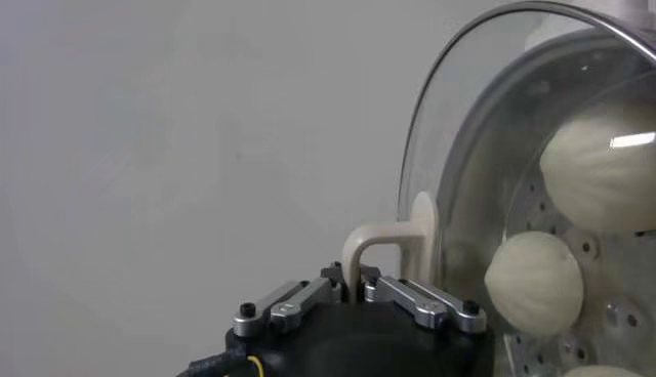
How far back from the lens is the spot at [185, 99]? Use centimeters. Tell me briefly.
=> The camera is 49.7 centimetres from the spot at [185, 99].
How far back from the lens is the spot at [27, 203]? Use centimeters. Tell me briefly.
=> The camera is 48.9 centimetres from the spot at [27, 203].
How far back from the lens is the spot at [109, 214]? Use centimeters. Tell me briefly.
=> The camera is 49.0 centimetres from the spot at [109, 214].
